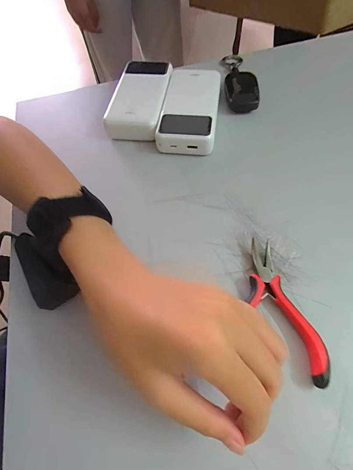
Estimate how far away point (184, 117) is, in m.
0.329
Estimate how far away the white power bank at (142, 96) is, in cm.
35.5
